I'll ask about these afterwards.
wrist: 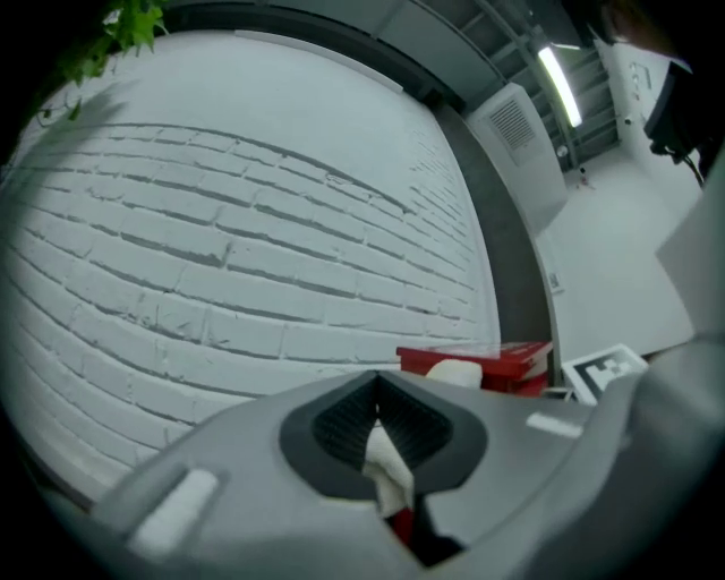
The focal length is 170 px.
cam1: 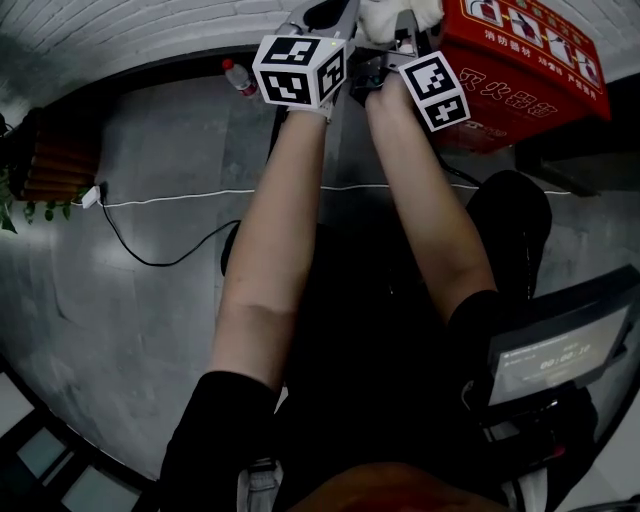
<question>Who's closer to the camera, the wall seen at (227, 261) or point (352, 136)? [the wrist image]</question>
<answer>That's the wall seen at (227, 261).</answer>
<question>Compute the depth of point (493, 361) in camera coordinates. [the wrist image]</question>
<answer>I'd estimate 0.149 metres.</answer>
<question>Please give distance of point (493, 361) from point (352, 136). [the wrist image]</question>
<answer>Somewhere around 0.708 metres.</answer>
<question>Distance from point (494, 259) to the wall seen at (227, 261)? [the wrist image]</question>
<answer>Around 0.902 metres, point to point.</answer>
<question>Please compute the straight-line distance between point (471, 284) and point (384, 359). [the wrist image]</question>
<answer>Close to 0.478 metres.</answer>
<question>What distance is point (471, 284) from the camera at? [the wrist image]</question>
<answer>Approximately 0.597 metres.</answer>
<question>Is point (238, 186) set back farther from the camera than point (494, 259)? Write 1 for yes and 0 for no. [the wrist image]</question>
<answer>0</answer>
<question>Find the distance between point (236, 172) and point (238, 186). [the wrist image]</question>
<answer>Roughly 0.042 metres.</answer>
